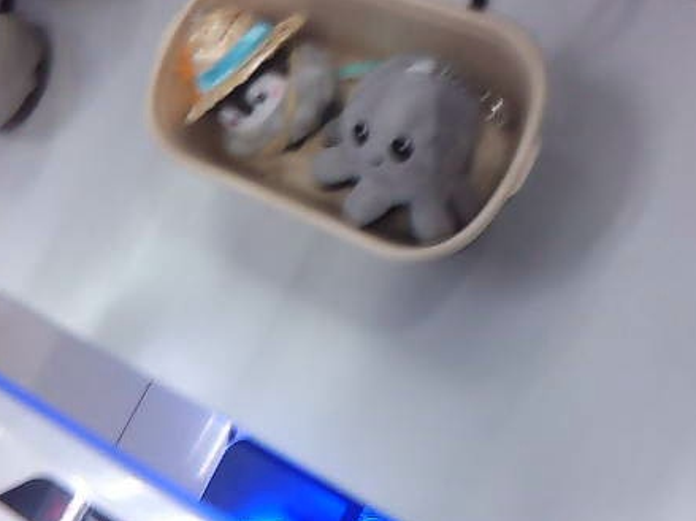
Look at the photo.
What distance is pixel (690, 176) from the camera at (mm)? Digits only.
313
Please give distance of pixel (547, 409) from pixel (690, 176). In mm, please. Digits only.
119
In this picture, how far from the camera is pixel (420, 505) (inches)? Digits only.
12.3
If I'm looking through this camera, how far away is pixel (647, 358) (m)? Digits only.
0.299
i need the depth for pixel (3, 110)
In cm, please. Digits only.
42.9
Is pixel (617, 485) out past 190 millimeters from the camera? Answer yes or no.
yes
